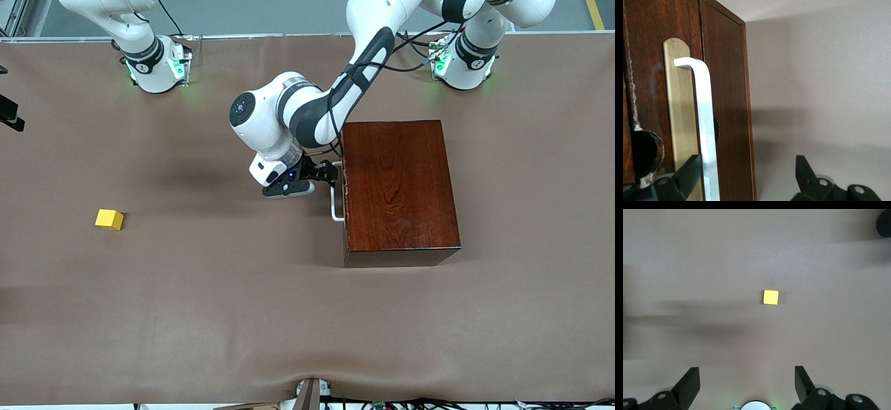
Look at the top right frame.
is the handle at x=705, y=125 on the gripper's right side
No.
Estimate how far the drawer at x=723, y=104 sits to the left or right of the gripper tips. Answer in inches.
1.5 inches left, more or less.
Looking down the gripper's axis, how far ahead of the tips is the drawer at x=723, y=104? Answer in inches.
It's 2.8 inches.
